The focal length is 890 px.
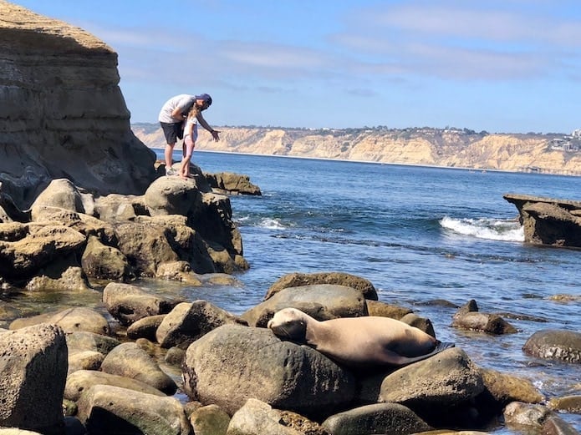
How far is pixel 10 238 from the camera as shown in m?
12.9

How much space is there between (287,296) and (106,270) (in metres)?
5.07

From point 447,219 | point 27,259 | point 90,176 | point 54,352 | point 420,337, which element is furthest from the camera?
point 447,219

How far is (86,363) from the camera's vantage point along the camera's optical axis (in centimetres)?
809

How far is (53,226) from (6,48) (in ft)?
22.2

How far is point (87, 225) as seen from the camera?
47.0ft

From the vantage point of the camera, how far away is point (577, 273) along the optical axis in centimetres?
2281

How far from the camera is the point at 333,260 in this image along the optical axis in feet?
69.2

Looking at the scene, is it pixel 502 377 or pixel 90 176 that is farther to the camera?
pixel 90 176

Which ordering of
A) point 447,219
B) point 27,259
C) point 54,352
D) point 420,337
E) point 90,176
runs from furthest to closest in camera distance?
point 447,219
point 90,176
point 27,259
point 420,337
point 54,352

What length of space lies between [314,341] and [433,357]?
3.56 ft

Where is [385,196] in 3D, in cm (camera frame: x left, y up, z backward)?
(-664, 146, -6197)

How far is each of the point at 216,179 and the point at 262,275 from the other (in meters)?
32.2

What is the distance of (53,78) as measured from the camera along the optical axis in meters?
19.5

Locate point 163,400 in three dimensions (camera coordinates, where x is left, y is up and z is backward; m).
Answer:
(0.99, -1.42, -6.92)

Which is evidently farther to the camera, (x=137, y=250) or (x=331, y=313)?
(x=137, y=250)

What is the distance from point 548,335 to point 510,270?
11042 mm

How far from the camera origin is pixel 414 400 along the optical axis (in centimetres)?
773

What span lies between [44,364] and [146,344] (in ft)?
10.3

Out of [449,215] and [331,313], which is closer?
[331,313]

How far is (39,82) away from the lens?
19.1 m

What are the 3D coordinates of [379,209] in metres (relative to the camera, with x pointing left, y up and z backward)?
(-4.60, 0.43, -46.16)

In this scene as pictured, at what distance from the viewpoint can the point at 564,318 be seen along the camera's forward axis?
1443 cm
